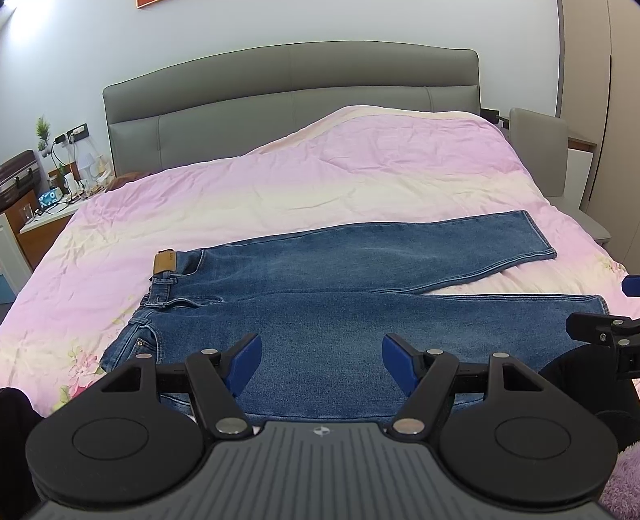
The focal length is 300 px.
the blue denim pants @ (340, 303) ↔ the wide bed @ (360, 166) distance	57.6 cm
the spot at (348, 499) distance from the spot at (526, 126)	153.0 cm
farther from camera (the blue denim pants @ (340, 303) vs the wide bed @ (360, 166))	the wide bed
